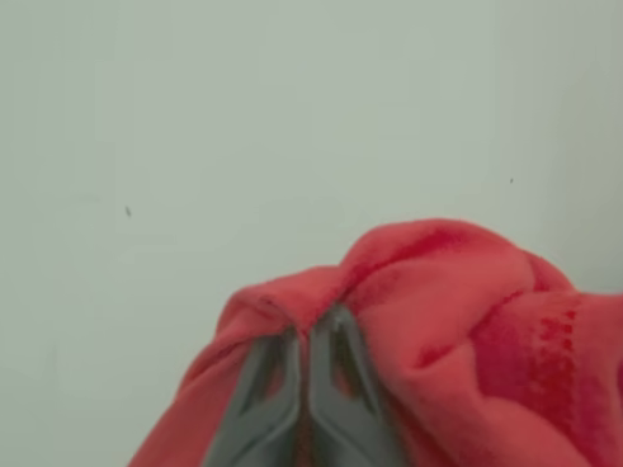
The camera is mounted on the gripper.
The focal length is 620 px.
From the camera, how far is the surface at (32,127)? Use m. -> 0.480 metres
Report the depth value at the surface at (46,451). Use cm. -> 51.2 centimetres
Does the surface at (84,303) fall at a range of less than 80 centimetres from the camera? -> Yes
